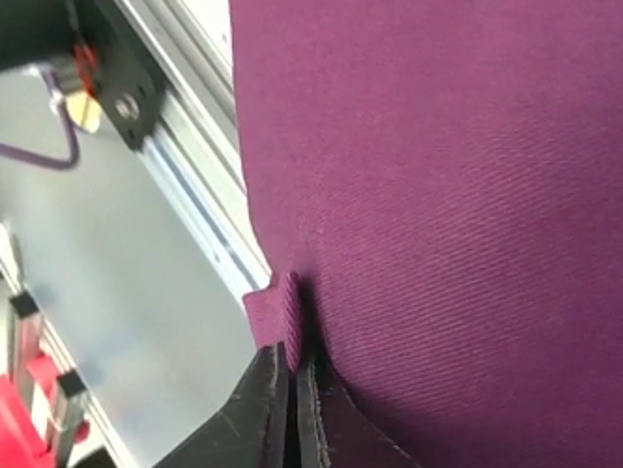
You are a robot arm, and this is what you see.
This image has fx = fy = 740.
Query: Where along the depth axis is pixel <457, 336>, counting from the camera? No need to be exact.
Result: 5 in
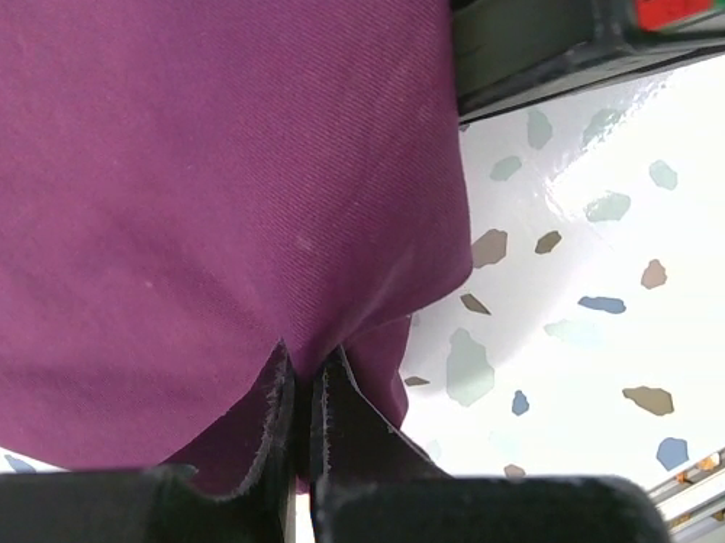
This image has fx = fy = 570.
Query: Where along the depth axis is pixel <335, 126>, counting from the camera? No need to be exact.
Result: 4 in
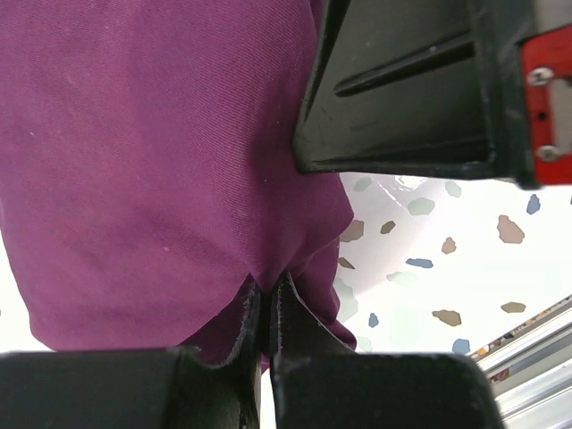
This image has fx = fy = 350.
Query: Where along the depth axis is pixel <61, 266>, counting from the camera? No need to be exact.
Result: 7 in
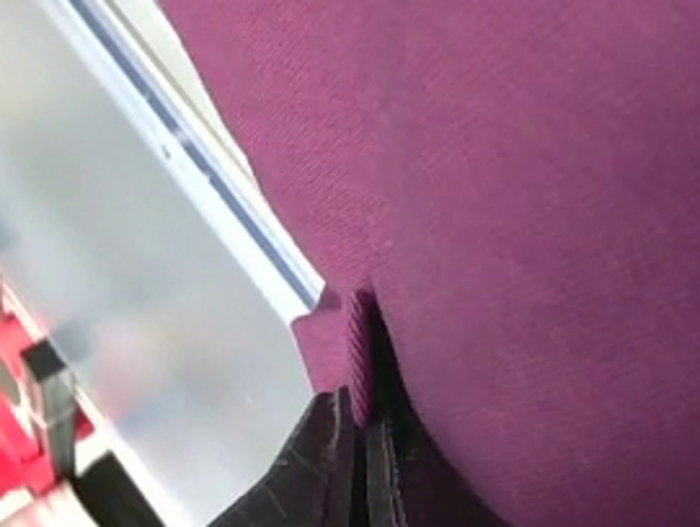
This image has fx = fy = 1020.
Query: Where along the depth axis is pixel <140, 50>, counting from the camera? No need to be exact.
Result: 14 in
